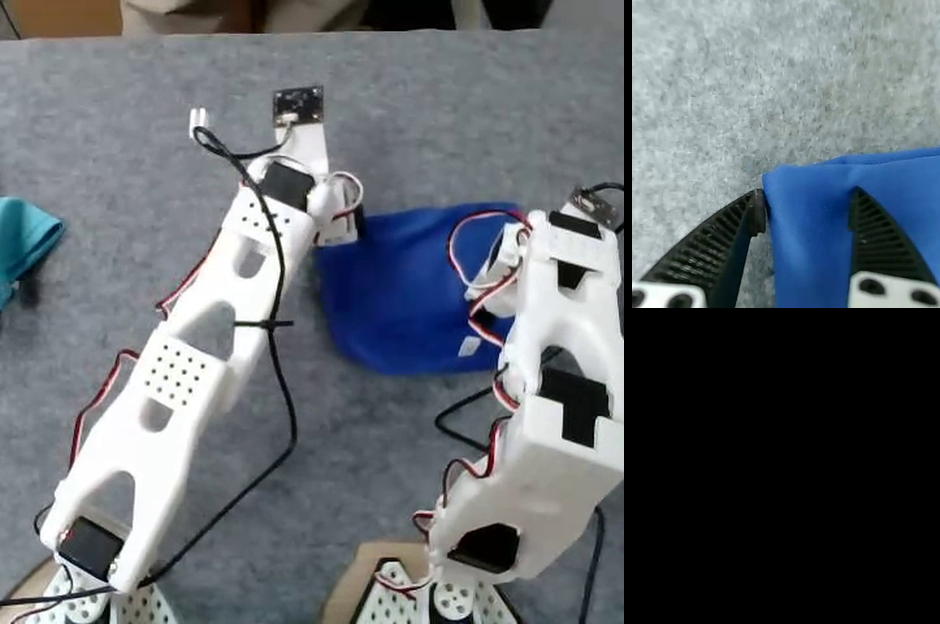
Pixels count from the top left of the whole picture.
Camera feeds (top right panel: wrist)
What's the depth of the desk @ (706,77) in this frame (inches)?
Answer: 4.6 in
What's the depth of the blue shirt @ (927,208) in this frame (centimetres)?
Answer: 13.2 cm
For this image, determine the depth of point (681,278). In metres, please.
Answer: 0.080 m
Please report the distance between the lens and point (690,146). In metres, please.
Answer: 0.120 m
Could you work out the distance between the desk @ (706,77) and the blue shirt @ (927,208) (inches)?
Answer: 4.3 in
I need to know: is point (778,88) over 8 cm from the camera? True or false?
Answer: true
